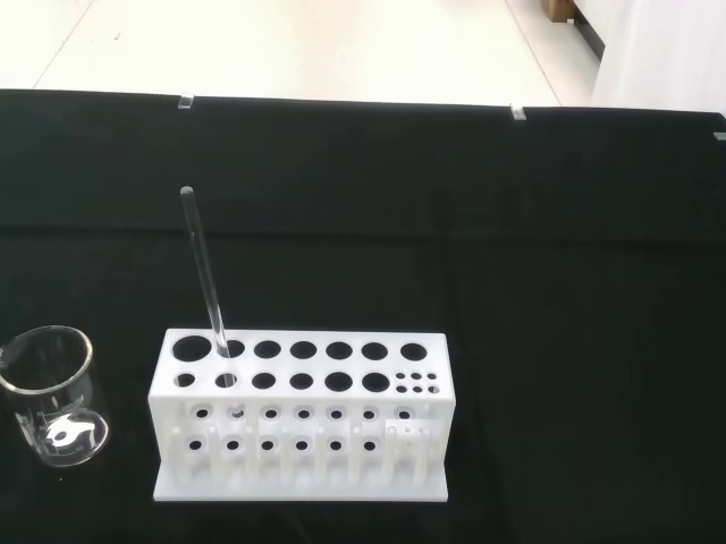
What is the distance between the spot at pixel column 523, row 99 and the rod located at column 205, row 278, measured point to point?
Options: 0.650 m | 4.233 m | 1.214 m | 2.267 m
2.267 m
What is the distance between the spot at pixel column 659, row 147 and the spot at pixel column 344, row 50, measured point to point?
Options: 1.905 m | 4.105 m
1.905 m
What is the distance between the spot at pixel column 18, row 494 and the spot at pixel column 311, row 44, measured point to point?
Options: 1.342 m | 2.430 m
2.430 m
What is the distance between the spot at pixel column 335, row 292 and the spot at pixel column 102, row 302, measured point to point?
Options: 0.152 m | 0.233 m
0.233 m
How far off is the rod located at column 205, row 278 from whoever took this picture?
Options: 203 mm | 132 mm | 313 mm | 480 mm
480 mm
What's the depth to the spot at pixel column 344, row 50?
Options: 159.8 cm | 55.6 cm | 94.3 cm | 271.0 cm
271.0 cm
